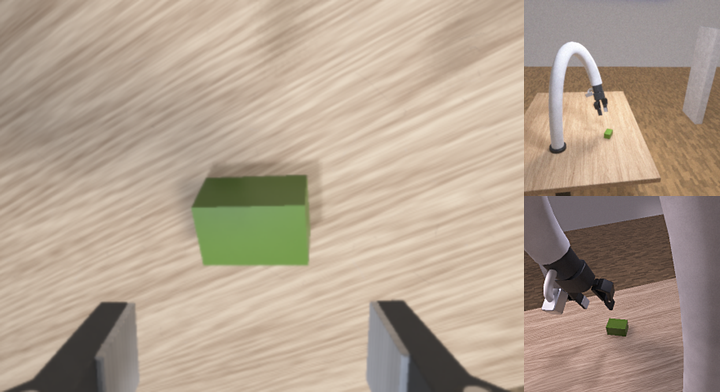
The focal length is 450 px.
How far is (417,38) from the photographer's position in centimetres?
20.6

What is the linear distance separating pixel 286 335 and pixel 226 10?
0.218 m

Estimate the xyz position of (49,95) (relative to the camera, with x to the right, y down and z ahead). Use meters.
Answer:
(-0.117, -0.056, 0.244)

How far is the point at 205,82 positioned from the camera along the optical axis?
229 mm

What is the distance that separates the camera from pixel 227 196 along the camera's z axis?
0.237 metres

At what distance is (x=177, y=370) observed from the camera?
0.353 m

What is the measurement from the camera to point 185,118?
0.241m

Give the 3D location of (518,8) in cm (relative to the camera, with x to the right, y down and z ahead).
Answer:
(11.2, -8.2, 19.4)

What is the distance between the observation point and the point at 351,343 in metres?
0.313

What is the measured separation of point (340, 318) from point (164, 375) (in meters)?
0.153

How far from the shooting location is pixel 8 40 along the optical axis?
0.757 feet

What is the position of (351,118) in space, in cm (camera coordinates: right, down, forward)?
(4.6, -4.0, 22.9)

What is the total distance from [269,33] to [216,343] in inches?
8.84

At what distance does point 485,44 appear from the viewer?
8.01 inches

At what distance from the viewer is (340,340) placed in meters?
0.313

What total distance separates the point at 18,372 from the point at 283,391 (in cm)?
22.7
